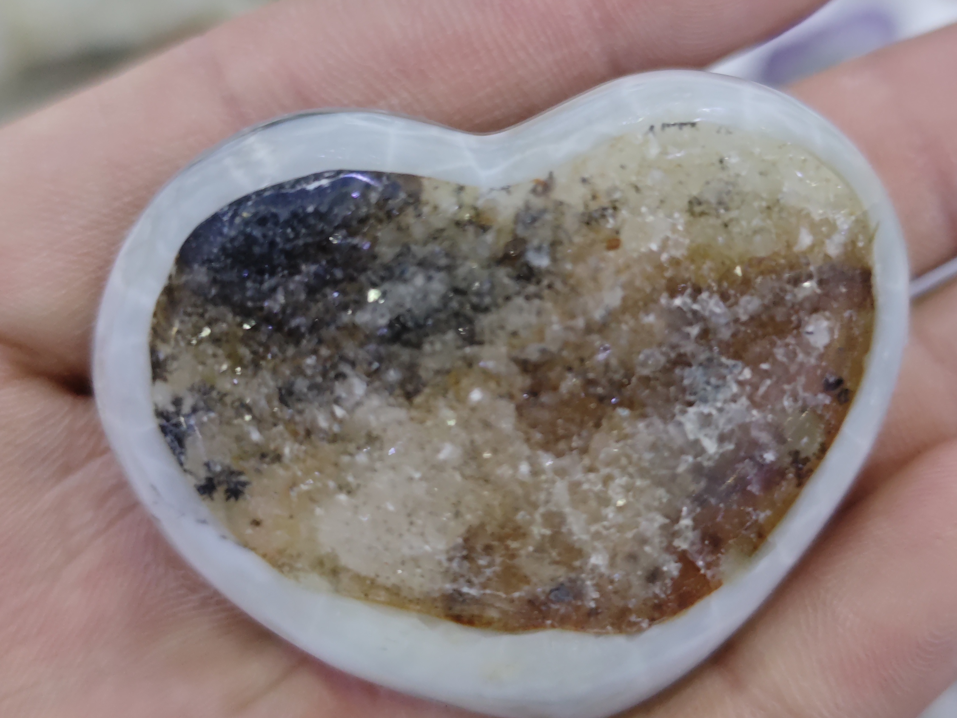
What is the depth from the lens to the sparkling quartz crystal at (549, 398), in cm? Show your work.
Edges: (96, 383), (896, 383)
Real span parallel to the image plane ≈ 6.4 cm
Apparent span = 896 − 96 = 800 px
Focal length ≈ 1210 px
Distance from the camera = focal length × real span / apparent span = 1210 × 6.4 / 800 = 9.7 cm
